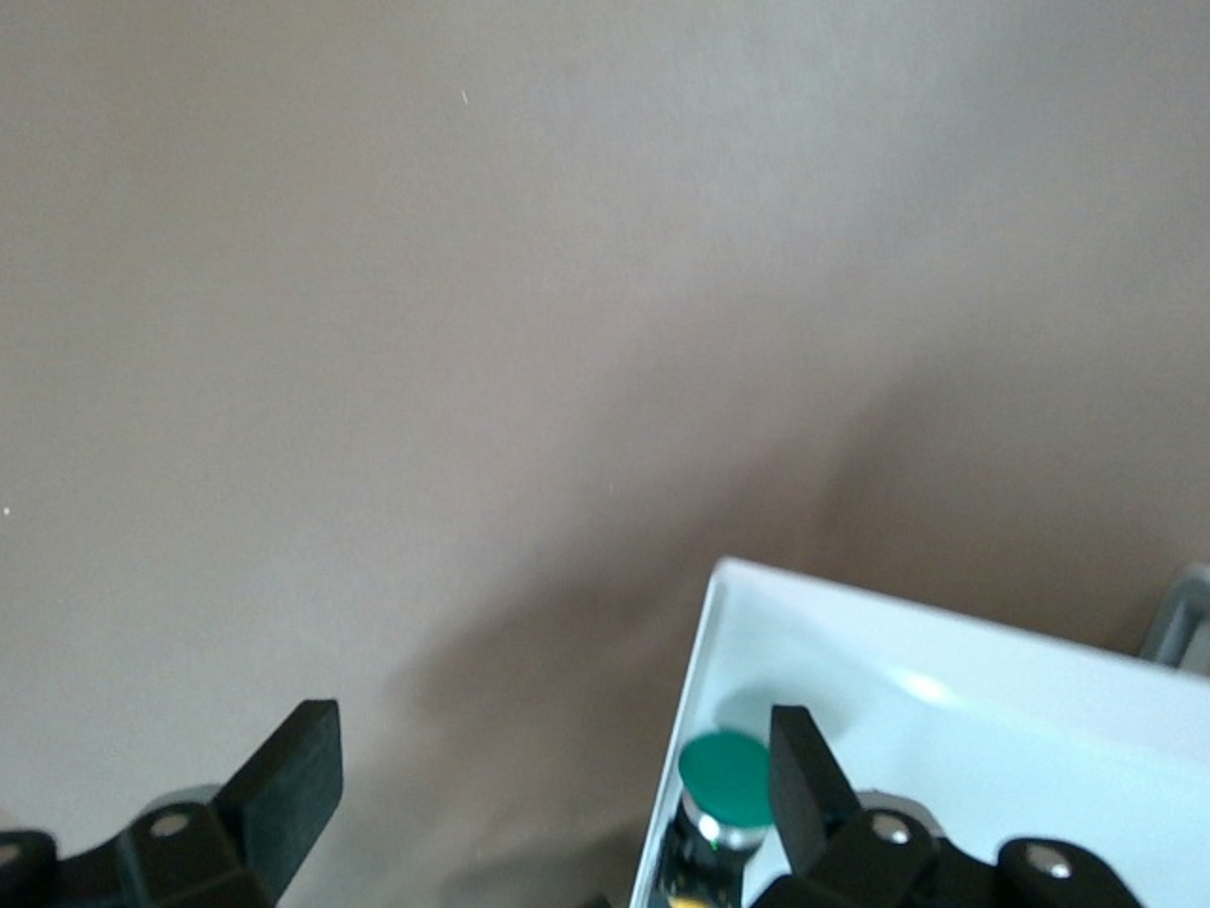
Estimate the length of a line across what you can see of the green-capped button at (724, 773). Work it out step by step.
Physical span ≈ 2.9 cm
Endpoints: (722, 731), (727, 825)
Apparent span = √((727 − 722)² + (825 − 731)²) = 94 px
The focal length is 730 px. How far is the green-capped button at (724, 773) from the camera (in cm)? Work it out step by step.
Depth = focal length × physical span / apparent span = 730 × 2.9 / 94 = 22.5 cm
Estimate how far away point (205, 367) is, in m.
0.33
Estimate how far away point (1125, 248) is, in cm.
25.5
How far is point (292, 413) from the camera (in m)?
0.33
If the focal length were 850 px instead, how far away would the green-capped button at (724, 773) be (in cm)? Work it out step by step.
Depth = focal length × physical span / apparent span = 850 × 2.9 / 94 = 26.2 cm
